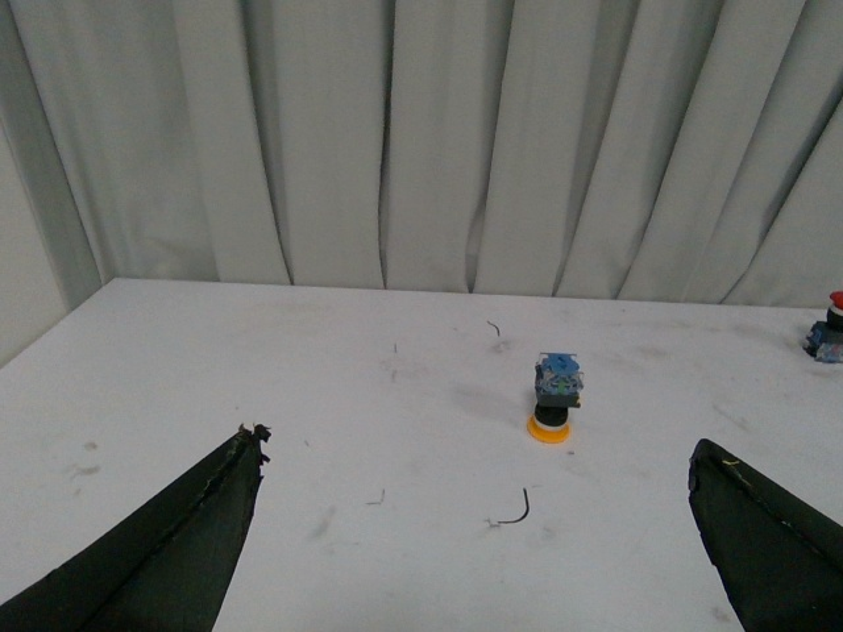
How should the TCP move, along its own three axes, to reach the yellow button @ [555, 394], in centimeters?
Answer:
Using the gripper's own axes, the move from the fingertips to the yellow button @ [555, 394] is 10.5cm to the right, 20.7cm down and 28.0cm forward.
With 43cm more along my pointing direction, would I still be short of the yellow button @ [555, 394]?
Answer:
no
